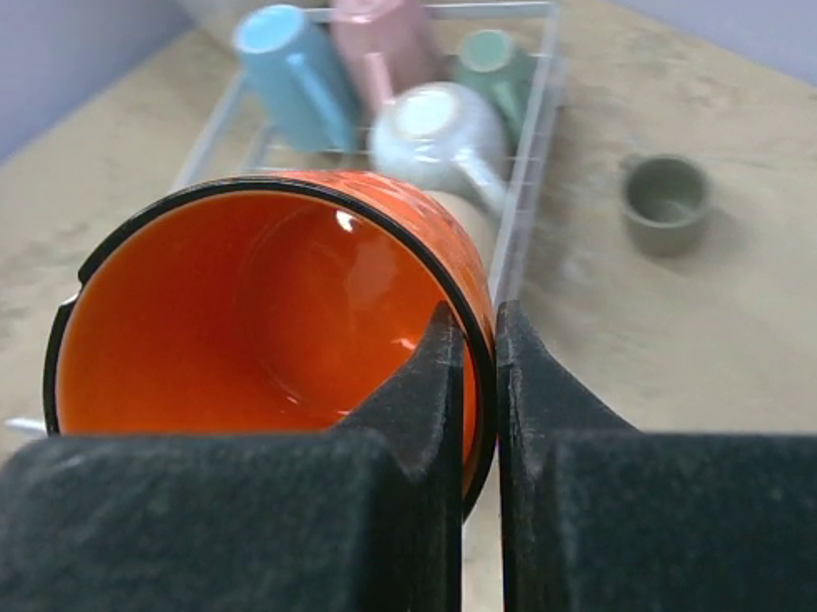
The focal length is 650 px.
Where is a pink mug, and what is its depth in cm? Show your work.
Position in the image: (379, 22)
Opposite edges: (342, 58), (428, 15)
Span in the image = √((428 - 342)² + (58 - 15)²) = 96 px
True span ≈ 7.5 cm
Distance = focal length × true span / span in the image = 650 × 7.5 / 96 = 50.8 cm
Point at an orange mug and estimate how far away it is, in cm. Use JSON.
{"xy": [253, 304], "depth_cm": 18.0}
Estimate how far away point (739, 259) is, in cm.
48.5
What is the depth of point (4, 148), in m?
0.757
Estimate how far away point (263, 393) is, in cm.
18.2
